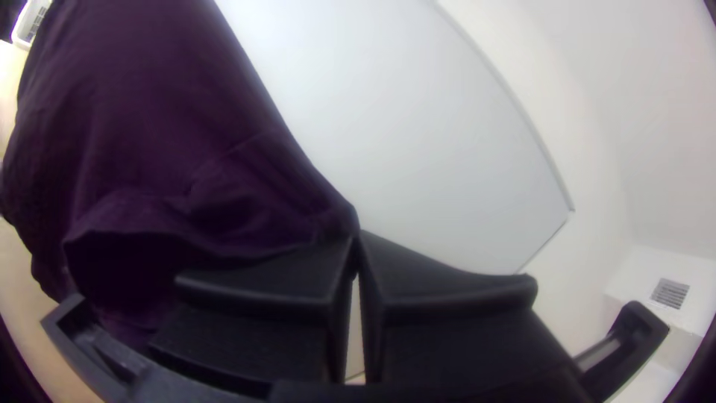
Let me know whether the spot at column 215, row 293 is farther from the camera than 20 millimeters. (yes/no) yes
